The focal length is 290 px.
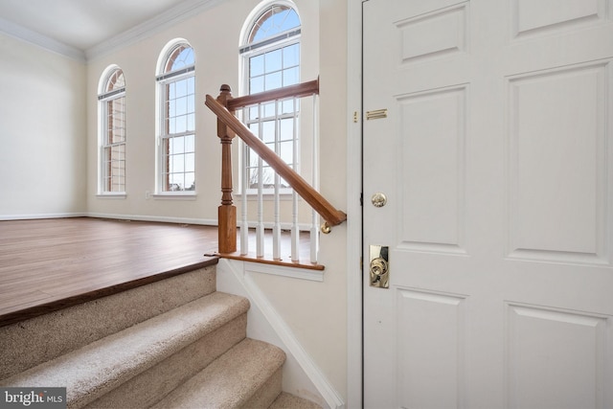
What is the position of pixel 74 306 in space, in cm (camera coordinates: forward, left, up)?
(113, 89, -39)

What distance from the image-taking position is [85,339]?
45.3 inches

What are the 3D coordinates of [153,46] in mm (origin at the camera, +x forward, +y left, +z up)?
(4734, 2464, 2549)

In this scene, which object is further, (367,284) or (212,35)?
(212,35)

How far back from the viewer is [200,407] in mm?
1163

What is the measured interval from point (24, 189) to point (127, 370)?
18.8 feet

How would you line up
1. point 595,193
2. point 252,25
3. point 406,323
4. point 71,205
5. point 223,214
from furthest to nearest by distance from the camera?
point 71,205
point 252,25
point 223,214
point 406,323
point 595,193

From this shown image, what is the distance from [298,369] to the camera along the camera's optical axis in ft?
5.09

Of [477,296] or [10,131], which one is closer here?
[477,296]

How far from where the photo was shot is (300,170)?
11.2 feet

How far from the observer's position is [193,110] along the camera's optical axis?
4457 millimetres

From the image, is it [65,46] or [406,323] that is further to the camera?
[65,46]

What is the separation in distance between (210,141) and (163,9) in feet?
7.23

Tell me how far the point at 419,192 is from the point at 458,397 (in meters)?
0.86

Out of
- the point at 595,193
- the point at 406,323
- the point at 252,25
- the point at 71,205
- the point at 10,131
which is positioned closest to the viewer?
the point at 595,193

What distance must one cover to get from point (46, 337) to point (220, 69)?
3852 mm

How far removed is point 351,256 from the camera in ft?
4.55

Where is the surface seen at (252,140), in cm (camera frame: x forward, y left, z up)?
(159, 29, 35)

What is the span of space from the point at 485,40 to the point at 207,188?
378cm

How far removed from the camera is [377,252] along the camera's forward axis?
1.33m

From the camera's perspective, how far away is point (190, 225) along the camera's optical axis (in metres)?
4.26

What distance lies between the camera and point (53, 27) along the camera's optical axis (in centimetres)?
484

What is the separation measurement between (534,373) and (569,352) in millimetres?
141
